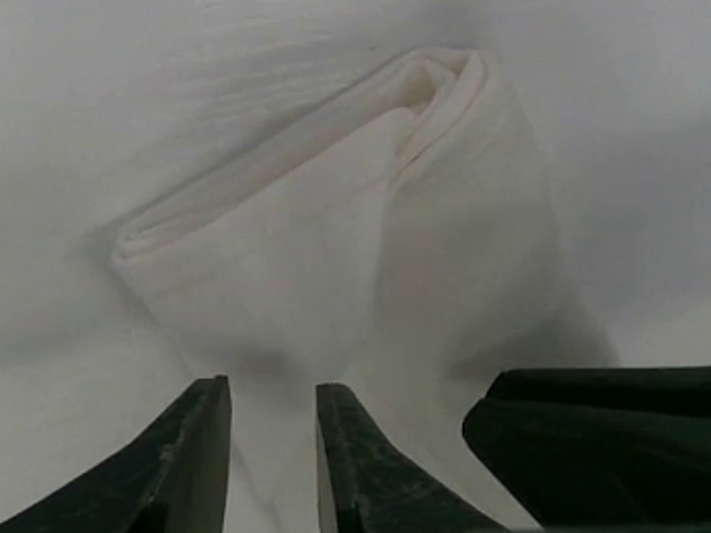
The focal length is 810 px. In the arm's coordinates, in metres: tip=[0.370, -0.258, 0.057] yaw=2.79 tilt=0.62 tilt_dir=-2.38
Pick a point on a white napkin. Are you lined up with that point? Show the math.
White napkin: pixel (375, 250)
Where the gripper would land if lowered straight down: (228, 330)
Offset right in the image ≈ 0.035 m
Offset up in the image ≈ 0.016 m
Image right, in the arm's axes = (cos(yaw), sin(yaw)) = (cos(2.79), sin(2.79)) = (-0.939, 0.344)
Image up, in the arm's axes = (-sin(yaw), cos(yaw)) = (-0.344, -0.939)
Move = offset right × image right + offset up × image up = 0.035 × (-0.939, 0.344) + 0.016 × (-0.344, -0.939) = (-0.038, -0.003) m
New position = tip + move = (0.370, -0.258) + (-0.038, -0.003) = (0.332, -0.261) m
Length of the move = √((-0.038)² + (-0.003)²) = 0.038 m
Lined up (within 0.02 m)? 0.038 ≥ 0.02, so no
